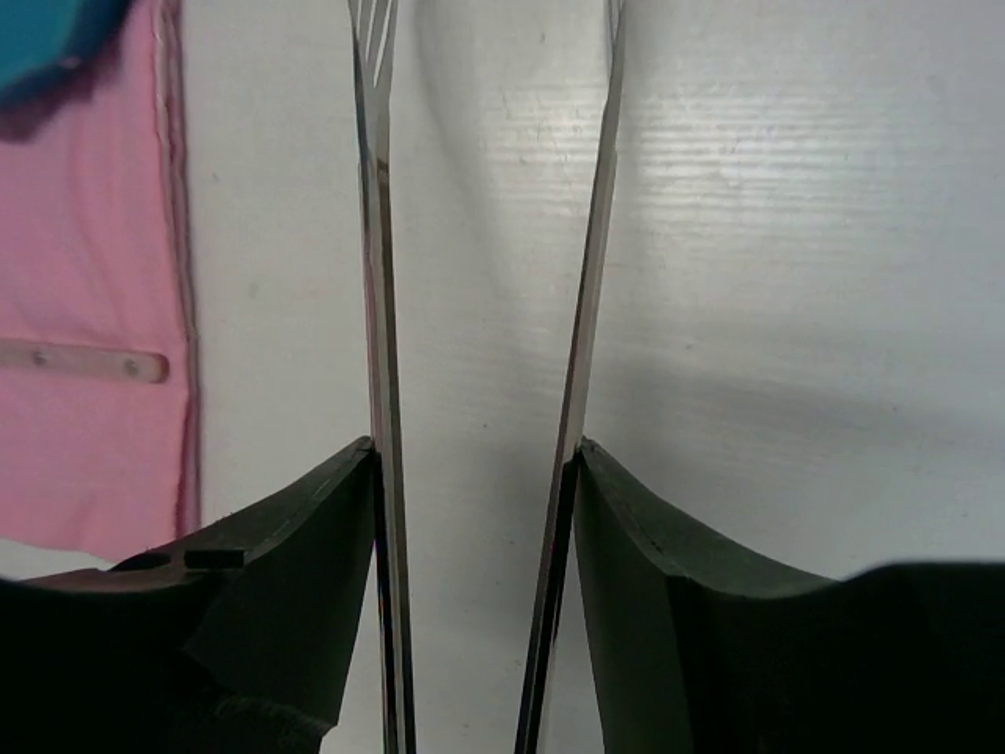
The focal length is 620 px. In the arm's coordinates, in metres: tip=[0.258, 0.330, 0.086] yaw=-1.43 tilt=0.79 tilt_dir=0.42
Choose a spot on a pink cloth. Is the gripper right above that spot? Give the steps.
Pink cloth: pixel (96, 451)
Where the gripper would land: (540, 407)
Gap right in the image ≈ -0.195 m
Gap up in the image ≈ -0.029 m
Image right, in the arm's axes = (cos(yaw), sin(yaw)) = (cos(-1.43), sin(-1.43)) = (0.140, -0.990)
Image up, in the arm's axes = (-sin(yaw), cos(yaw)) = (0.990, 0.140)
Move = gap right * image right + gap up * image up = -0.195 * (0.140, -0.990) + (-0.029) * (0.990, 0.140) = (-0.056, 0.189) m
Goal = tip + move = (0.258, 0.330) + (-0.056, 0.189) = (0.202, 0.519) m
Length of the move = sqrt((-0.056)^2 + 0.189^2) = 0.197 m
Lined up (within 0.02 m)? 0.197 >= 0.02, so no
